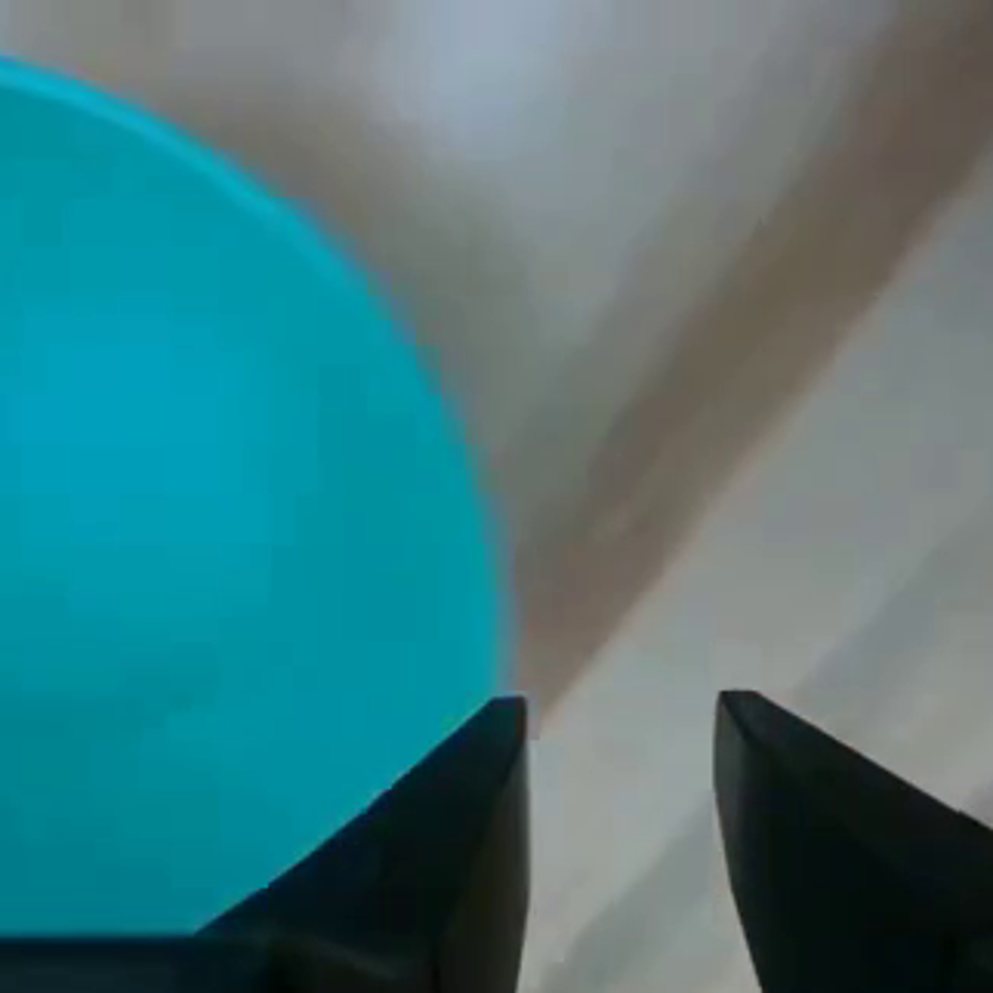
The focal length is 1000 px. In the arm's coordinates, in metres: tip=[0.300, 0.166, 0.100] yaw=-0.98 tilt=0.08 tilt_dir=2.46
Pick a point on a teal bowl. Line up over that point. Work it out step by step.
Teal bowl: pixel (16, 581)
Going straight down, the gripper lands at: (614, 467)
Error right in the image: about -0.118 m
Error up in the image: about -0.016 m
Image right, in the arm's axes = (cos(yaw), sin(yaw)) = (cos(-0.98), sin(-0.98)) = (0.557, -0.830)
Image up, in the arm's axes = (-sin(yaw), cos(yaw)) = (0.830, 0.557)
Move = error right * image right + error up * image up = -0.118 * (0.557, -0.830) + (-0.016) * (0.830, 0.557) = (-0.079, 0.089) m
Target = tip + move = (0.300, 0.166) + (-0.079, 0.089) = (0.221, 0.255) m
Distance to move = sqrt((-0.079)^2 + 0.089^2) = 0.119 m
Already lined up (within 0.02 m)? 0.119 >= 0.02, so no
